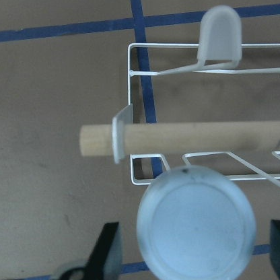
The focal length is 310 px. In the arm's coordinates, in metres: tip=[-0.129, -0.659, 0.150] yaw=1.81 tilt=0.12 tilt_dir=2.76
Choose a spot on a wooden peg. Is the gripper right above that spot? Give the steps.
Wooden peg: pixel (237, 136)
Going straight down, the gripper lands at: (194, 233)
Error right in the image ≈ 0.015 m
Error up in the image ≈ 0.051 m
Image right, in the arm's axes = (cos(yaw), sin(yaw)) = (cos(1.81), sin(1.81)) = (-0.237, 0.972)
Image up, in the arm's axes = (-sin(yaw), cos(yaw)) = (-0.972, -0.237)
Move = error right × image right + error up × image up = 0.015 × (-0.237, 0.972) + 0.051 × (-0.972, -0.237) = (-0.053, 0.002) m
Goal = tip + move = (-0.129, -0.659) + (-0.053, 0.002) = (-0.182, -0.657) m
Length of the move = √((-0.053)² + 0.002²) = 0.053 m
Lined up (within 0.02 m)? 0.053 ≥ 0.02, so no
